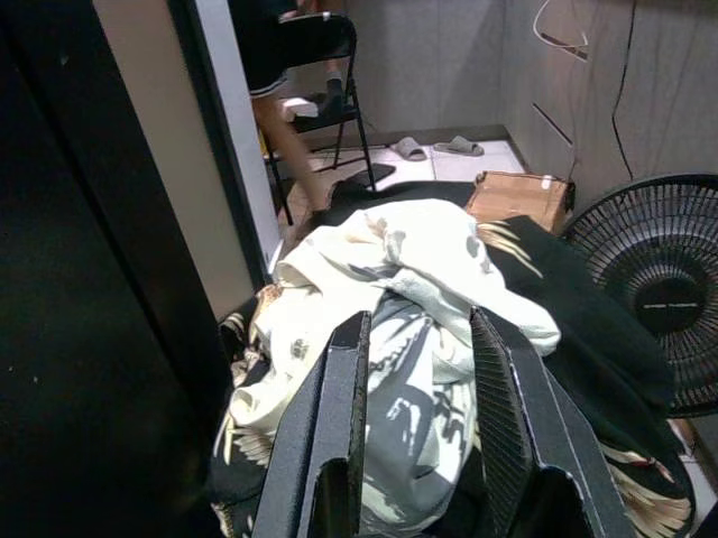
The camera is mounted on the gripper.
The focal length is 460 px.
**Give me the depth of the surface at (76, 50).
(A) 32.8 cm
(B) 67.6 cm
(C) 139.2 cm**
A

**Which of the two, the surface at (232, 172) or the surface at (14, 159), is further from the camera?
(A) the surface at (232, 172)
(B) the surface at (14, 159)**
A

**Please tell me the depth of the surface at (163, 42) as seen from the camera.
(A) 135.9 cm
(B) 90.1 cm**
B

